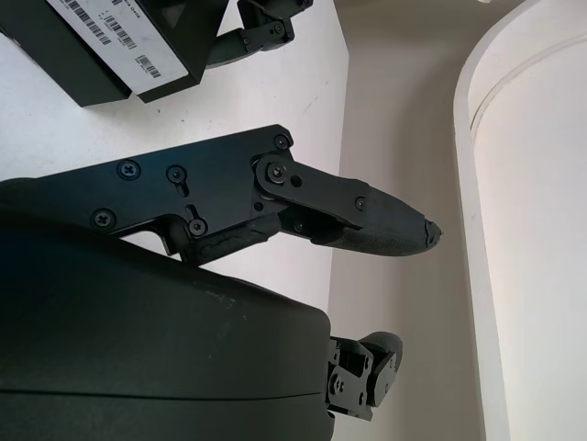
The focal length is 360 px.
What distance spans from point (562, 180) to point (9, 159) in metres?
0.87

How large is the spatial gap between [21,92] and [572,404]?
2.617ft

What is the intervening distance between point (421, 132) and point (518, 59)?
0.967 feet

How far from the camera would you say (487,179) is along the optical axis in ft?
2.53

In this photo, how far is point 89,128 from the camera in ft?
0.77

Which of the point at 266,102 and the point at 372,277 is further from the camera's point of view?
the point at 372,277

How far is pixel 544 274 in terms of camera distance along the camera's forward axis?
66.5cm

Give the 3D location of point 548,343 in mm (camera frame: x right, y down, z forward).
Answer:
(430, 212, 622)

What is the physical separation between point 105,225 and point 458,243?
0.75 m

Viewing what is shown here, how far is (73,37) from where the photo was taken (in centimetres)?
18.2

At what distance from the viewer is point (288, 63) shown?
552 millimetres

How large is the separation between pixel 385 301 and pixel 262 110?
17.92 inches

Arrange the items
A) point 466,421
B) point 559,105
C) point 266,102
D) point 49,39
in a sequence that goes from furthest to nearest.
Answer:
1. point 559,105
2. point 466,421
3. point 266,102
4. point 49,39

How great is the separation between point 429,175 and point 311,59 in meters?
0.37

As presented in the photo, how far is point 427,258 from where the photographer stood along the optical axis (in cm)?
73.4

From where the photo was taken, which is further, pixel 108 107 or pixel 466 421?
pixel 466 421

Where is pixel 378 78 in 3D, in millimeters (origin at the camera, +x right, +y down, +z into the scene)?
(209, -387, 973)

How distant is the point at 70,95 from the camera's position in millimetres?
220

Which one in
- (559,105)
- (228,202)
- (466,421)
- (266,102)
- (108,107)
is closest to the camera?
(228,202)

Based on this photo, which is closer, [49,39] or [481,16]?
[49,39]

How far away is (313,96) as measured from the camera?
66.4cm

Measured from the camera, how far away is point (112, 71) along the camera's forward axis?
0.668 feet

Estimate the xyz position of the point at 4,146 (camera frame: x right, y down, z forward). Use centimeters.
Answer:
(-15.5, -3.9, 18.6)
